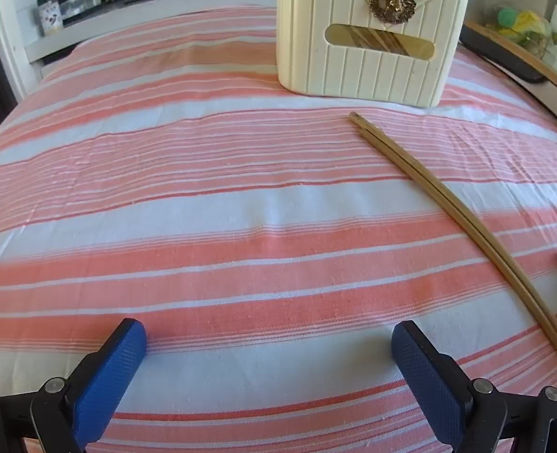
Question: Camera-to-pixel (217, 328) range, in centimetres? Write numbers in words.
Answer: Eleven centimetres

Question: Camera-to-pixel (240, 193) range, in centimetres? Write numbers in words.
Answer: Fifteen centimetres

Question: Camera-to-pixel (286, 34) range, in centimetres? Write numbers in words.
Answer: Twenty centimetres

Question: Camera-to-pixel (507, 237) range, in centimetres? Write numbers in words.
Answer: Fourteen centimetres

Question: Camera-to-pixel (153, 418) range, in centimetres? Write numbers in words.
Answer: Eight centimetres

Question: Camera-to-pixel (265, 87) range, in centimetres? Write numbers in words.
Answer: Twenty-three centimetres

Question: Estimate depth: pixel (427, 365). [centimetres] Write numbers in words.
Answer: Seven centimetres

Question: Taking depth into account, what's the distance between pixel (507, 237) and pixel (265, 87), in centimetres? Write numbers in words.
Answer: Twenty-two centimetres

